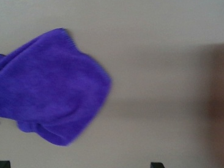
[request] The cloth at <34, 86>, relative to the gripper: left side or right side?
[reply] The cloth at <34, 86>? left.
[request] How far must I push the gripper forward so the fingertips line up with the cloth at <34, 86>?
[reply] 24 cm in the pointing direction.
